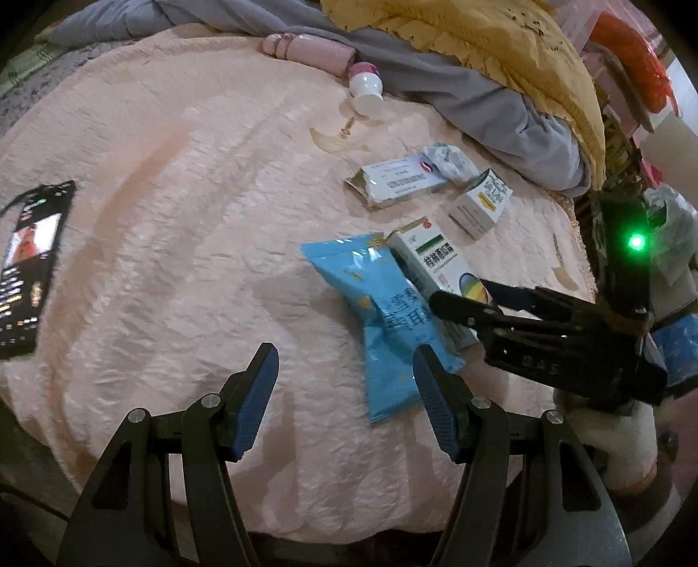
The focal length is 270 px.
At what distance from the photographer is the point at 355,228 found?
0.729ft

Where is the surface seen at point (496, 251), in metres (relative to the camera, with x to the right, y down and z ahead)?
(0.180, -0.040, 0.284)

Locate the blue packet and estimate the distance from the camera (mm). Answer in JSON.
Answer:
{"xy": [384, 314], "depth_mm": 159}

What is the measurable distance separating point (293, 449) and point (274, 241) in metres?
0.137

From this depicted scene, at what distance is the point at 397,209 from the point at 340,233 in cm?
7.5

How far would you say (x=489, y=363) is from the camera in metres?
0.121

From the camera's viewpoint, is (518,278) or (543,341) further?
(518,278)

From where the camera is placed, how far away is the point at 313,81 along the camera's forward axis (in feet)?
1.006

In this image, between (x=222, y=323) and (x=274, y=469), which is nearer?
(x=274, y=469)

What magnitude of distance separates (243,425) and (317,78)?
1.414 feet

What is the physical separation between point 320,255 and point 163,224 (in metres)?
0.112

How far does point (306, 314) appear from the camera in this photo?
0.169 m

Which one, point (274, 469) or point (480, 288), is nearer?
point (274, 469)

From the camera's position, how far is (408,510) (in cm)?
12.4

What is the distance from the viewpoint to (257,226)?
18.6 centimetres

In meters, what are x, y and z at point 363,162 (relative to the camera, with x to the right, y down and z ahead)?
(0.018, -0.125, 0.254)

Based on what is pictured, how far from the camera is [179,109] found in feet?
0.668

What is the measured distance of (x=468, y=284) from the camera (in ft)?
0.650
